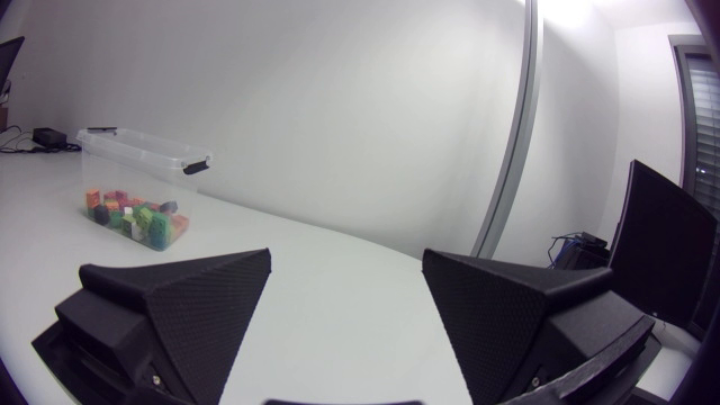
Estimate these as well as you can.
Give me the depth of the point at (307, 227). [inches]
approx. 30.0 in
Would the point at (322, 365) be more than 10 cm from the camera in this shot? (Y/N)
Y
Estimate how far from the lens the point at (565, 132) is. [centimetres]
approx. 89.3 cm
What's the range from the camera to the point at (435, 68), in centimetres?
approx. 77.0 cm
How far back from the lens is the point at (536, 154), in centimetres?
approx. 88.8 cm
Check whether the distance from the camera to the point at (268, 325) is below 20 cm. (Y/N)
N
